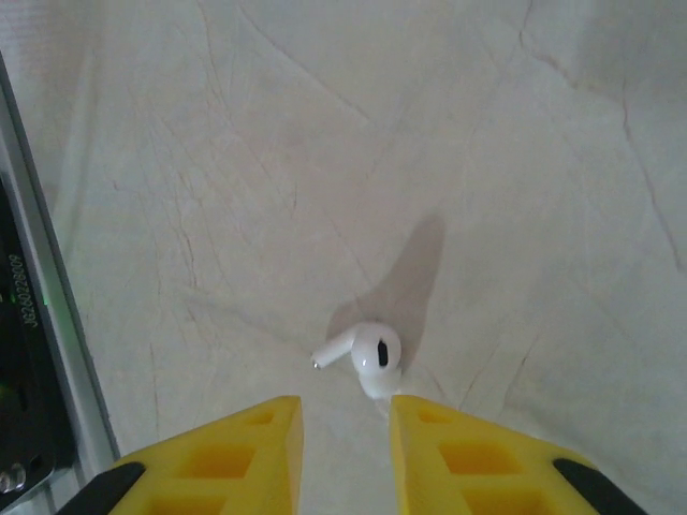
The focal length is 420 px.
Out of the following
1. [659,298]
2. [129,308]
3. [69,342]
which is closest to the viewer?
[659,298]

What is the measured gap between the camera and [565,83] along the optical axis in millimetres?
117

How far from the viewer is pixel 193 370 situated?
6.87 inches

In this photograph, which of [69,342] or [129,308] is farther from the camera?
[69,342]

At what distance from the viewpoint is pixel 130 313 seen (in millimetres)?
196

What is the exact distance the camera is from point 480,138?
0.126m

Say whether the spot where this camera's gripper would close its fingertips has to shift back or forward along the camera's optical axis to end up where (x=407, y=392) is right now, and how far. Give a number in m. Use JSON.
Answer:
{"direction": "forward", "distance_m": 0.038}

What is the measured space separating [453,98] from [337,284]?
7.1cm

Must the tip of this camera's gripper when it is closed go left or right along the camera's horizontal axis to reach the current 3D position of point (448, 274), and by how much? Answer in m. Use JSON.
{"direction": "right", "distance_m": 0.032}

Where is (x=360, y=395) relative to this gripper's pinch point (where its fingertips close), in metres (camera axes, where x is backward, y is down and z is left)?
(-0.046, 0.010, -0.006)

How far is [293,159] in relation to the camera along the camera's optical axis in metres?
0.158

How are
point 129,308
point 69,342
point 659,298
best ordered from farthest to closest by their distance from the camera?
1. point 69,342
2. point 129,308
3. point 659,298

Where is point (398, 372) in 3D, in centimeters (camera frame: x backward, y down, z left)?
(-13.3, 3.6, -1.9)

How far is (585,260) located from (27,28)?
1.107 ft

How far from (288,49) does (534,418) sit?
0.153 metres

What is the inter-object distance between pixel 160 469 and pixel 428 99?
0.123 meters

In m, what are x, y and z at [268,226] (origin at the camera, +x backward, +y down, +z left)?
(-0.162, -0.012, 0.027)

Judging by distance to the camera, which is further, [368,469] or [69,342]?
[69,342]

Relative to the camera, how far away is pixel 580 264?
112 mm

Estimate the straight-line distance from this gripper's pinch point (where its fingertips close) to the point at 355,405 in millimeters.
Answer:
48

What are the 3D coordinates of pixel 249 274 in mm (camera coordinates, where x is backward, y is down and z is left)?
(-164, 6, 35)

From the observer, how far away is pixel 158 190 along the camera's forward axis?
0.194 meters

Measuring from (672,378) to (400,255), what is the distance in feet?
0.249

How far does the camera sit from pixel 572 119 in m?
0.115

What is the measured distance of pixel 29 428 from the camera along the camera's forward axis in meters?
0.212

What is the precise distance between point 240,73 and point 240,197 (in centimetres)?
5.3

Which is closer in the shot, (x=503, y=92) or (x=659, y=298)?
(x=659, y=298)
